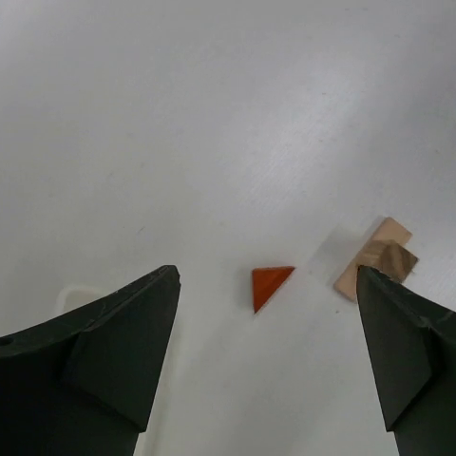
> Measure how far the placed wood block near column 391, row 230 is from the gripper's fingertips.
About 25.2 centimetres
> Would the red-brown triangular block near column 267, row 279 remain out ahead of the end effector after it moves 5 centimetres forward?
Yep
